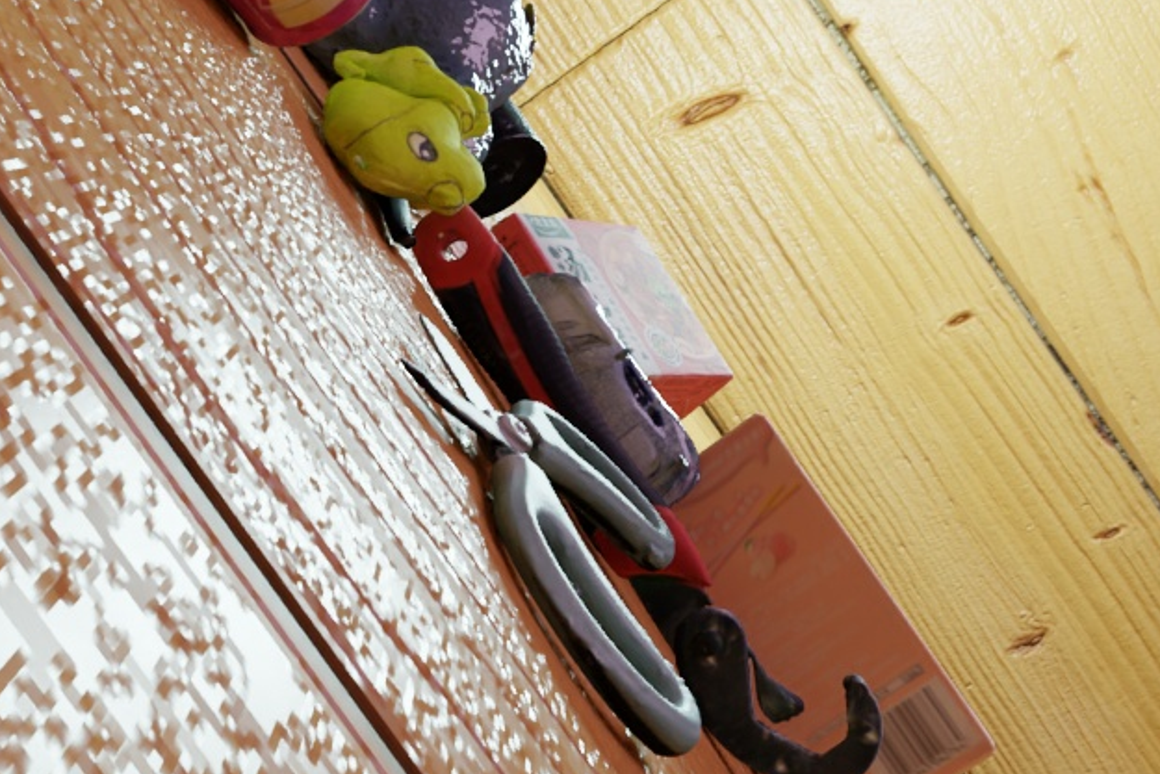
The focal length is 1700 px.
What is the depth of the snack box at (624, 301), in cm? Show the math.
Opposite edges: (509, 211), (712, 396)
Physical size across the view: about 14.0 cm
Apparent size = sqrt((712 - 509)^2 + (396 - 211)^2) = 275 px
Depth = focal length * physical size / apparent size = 1700 * 14.0 / 275 = 86.5 cm
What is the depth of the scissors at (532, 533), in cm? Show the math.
Opposite edges: (412, 363), (675, 756)
Physical size across the view: about 15.4 cm
Apparent size = sqrt((675 - 412)^2 + (756 - 363)^2) = 473 px
Depth = focal length * physical size / apparent size = 1700 * 15.4 / 473 = 55.3 cm
